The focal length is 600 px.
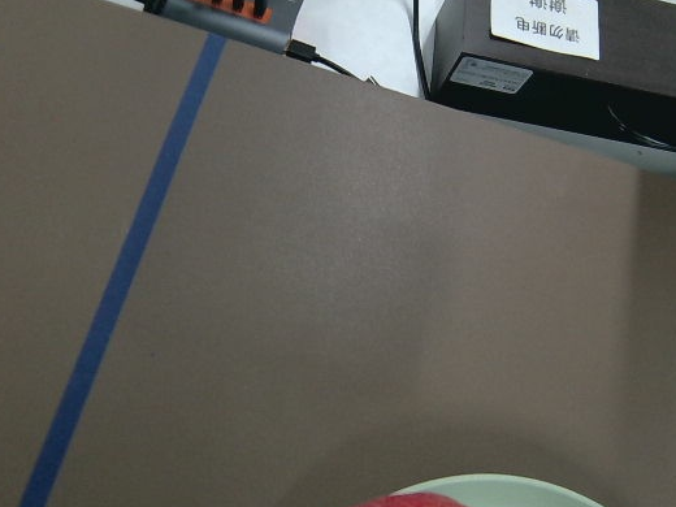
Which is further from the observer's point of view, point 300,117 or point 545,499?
point 300,117

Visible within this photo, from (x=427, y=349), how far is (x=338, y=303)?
1.98 inches

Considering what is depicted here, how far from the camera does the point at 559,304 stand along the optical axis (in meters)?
0.32

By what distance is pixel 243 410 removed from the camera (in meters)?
0.28

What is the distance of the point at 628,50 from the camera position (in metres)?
0.40

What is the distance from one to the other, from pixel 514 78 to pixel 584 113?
65 millimetres

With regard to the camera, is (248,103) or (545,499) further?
(248,103)

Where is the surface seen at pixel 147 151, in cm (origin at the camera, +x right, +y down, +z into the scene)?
(-9.5, -5.1, 30.6)

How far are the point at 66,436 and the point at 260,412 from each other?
0.275 ft

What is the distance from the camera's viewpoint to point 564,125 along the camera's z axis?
434 mm

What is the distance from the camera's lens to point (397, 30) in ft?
1.48

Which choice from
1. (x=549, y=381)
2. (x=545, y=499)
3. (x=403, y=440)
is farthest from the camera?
(x=549, y=381)

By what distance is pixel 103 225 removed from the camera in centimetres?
29.2

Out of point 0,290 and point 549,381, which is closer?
point 0,290

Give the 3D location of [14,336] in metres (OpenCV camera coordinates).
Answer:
(-0.144, 0.037, 0.271)

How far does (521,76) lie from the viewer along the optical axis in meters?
0.39

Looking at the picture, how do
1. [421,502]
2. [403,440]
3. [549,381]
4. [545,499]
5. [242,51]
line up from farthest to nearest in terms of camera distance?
[242,51] → [549,381] → [403,440] → [545,499] → [421,502]

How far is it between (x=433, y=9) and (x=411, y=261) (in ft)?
0.80

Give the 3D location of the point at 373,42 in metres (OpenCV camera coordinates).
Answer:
(0.026, -0.155, 0.443)

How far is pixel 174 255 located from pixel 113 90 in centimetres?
9.3

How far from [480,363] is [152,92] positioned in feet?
0.72

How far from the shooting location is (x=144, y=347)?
0.28m

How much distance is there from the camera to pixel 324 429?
28.1 centimetres
